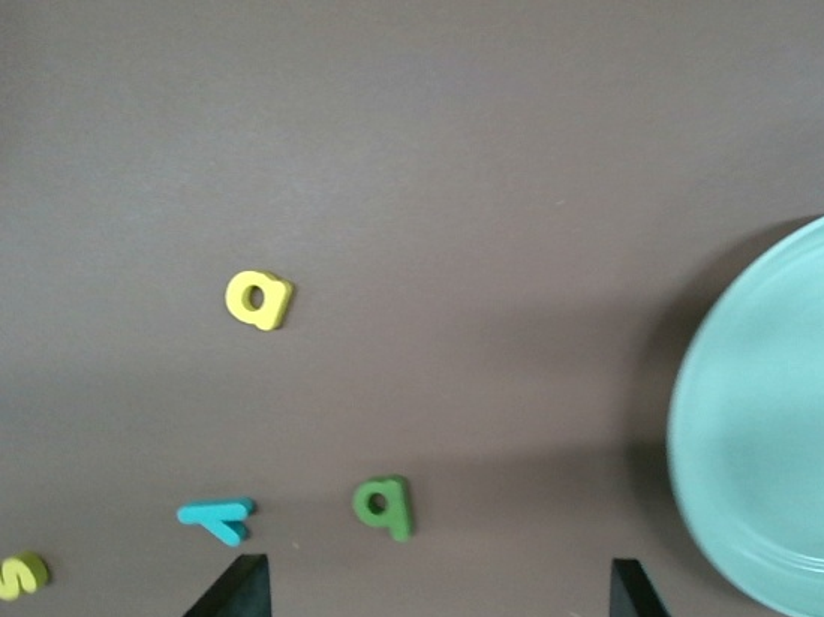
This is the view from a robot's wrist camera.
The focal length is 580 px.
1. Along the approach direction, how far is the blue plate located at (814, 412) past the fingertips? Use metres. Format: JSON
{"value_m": 0.107}
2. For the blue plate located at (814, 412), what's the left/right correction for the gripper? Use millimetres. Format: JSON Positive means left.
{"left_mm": -167}
